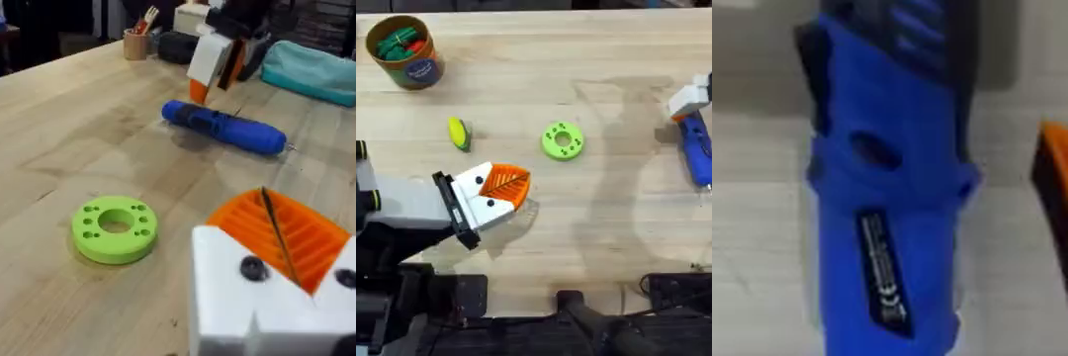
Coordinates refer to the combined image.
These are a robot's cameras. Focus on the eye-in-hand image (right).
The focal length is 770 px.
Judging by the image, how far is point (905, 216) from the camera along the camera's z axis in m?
0.240

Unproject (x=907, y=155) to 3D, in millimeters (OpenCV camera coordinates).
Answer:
(5, -7, 231)

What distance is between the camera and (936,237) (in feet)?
0.812

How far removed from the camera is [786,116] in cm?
27.0

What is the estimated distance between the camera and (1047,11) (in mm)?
254

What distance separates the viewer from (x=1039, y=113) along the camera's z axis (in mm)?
271

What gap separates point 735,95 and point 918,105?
75mm

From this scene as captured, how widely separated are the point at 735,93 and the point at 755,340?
0.110 meters

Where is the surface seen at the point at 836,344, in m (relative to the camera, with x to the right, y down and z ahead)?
(-0.019, 0.058, 0.271)

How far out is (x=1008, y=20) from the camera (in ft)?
0.836

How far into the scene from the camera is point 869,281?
0.248m

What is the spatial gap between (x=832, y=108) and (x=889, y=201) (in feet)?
0.111

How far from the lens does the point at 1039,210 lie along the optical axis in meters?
0.290

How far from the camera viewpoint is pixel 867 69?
0.727ft

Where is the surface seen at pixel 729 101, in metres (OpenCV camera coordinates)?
(-0.057, -0.027, 0.267)

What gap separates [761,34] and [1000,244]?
120 mm

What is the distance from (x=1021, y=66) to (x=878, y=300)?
0.303 feet

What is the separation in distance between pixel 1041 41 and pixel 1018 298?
0.106 metres
